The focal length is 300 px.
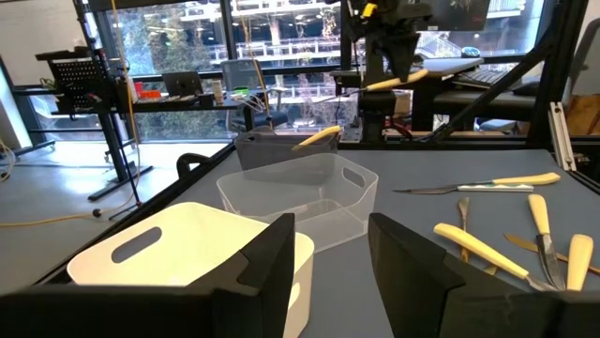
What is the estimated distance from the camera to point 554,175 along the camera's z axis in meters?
0.529

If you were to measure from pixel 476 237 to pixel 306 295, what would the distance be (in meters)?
0.264

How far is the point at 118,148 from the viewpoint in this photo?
261.0cm

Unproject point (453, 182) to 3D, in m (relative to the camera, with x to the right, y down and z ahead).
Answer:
(0.276, 0.019, 0.553)

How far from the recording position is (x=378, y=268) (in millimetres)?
94

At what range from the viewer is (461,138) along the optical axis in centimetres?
74.4

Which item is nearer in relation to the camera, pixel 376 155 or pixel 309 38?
pixel 376 155

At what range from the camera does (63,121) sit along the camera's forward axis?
3581 millimetres

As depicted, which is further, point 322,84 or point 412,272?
point 322,84

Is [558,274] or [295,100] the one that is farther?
[295,100]

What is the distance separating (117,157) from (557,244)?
2.988m

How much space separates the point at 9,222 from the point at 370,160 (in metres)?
2.891

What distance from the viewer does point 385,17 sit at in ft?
1.629

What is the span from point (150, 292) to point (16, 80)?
15.989 feet

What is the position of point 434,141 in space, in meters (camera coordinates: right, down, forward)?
(0.313, -0.073, 0.719)

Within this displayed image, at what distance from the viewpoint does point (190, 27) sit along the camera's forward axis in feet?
10.487

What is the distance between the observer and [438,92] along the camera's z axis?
40.17 inches

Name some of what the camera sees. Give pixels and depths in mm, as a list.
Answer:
- white tub (179, 253): 367 mm
